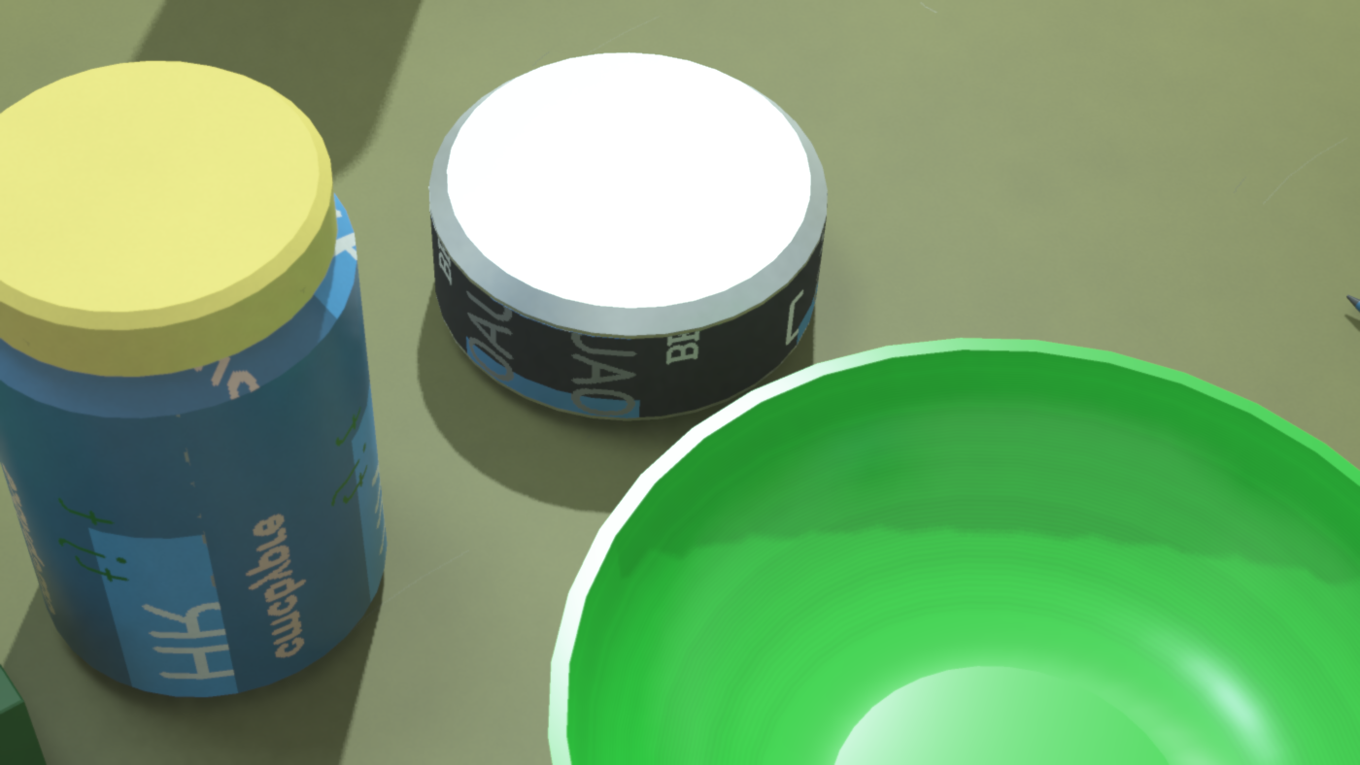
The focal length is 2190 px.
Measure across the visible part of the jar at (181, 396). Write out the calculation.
Real size ~ 11.9 cm
Endpoints: (147, 61), (213, 695)
Size in the image = sqrt((213 - 147)**2 + (695 - 61)**2) = 637 px
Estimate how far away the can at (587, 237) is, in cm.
45.8
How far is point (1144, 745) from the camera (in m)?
0.41
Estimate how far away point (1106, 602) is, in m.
0.43
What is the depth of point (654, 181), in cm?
46.4
